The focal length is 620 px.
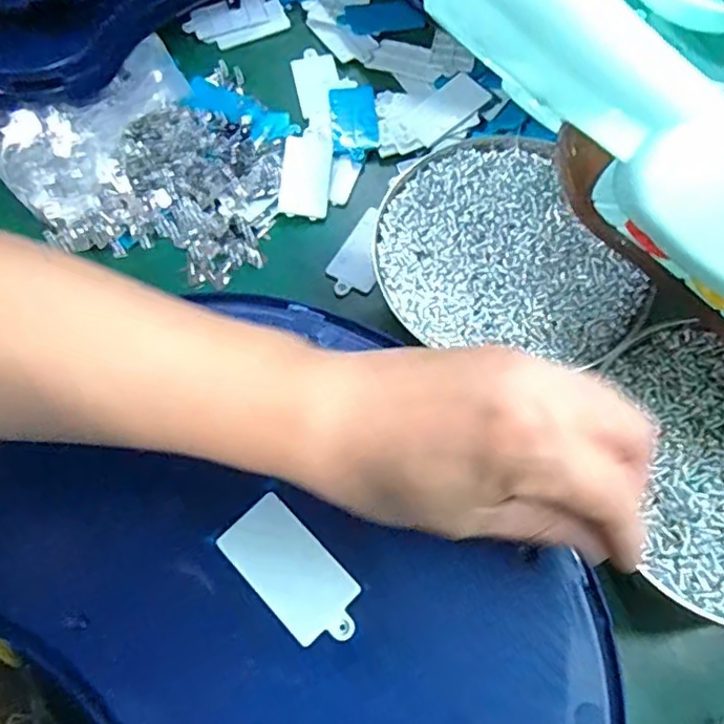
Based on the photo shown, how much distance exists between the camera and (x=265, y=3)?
49.6cm

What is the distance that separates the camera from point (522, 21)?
0.22 metres

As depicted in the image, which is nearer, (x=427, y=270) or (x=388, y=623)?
(x=388, y=623)

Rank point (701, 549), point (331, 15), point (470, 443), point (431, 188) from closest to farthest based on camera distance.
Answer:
point (470, 443)
point (701, 549)
point (431, 188)
point (331, 15)

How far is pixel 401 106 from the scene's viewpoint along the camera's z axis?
17.49 inches

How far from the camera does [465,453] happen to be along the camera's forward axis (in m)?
0.19

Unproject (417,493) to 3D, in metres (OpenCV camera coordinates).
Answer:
(0.018, 0.042, 0.199)

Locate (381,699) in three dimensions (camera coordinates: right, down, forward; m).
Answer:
(0.008, 0.136, 0.251)

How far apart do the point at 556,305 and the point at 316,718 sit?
0.728 ft

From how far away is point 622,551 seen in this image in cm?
21.3

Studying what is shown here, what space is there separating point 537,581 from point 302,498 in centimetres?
10.7

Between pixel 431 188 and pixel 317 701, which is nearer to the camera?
pixel 317 701

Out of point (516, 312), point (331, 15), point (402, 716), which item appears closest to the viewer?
point (402, 716)

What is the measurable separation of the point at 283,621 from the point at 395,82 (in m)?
0.38

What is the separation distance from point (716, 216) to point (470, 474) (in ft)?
0.46

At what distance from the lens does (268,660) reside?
0.839ft

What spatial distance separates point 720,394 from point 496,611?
0.16 metres

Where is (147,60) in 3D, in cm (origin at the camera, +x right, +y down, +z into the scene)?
(-14.7, -20.7, 42.6)

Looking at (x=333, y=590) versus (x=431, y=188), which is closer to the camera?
(x=333, y=590)

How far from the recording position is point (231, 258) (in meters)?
0.41

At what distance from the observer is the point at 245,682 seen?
0.25 metres

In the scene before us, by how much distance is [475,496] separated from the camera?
0.20 meters

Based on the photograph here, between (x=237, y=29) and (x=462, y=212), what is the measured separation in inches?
10.73
